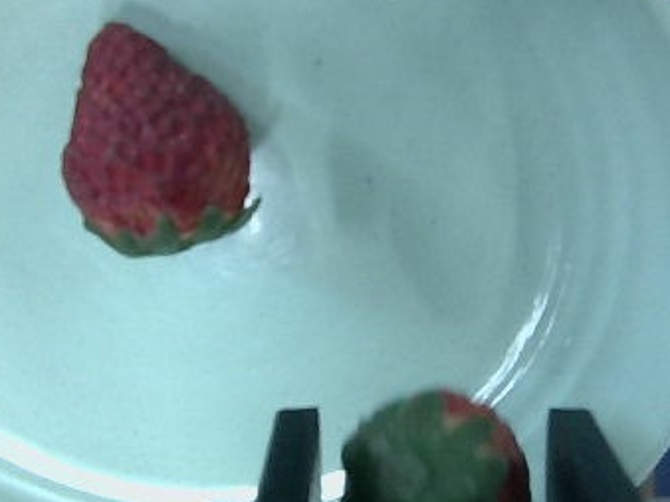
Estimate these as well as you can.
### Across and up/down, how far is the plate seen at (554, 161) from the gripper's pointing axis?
right by 2.1 cm / up by 4.9 cm

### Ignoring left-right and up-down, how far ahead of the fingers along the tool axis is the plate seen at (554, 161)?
roughly 2.1 cm

